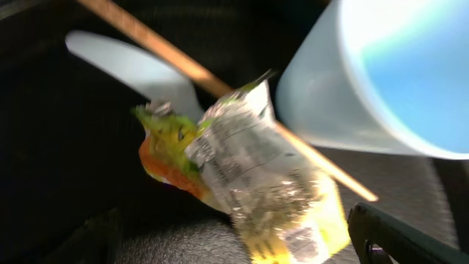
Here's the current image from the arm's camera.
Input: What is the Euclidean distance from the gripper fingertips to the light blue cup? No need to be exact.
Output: 65 mm
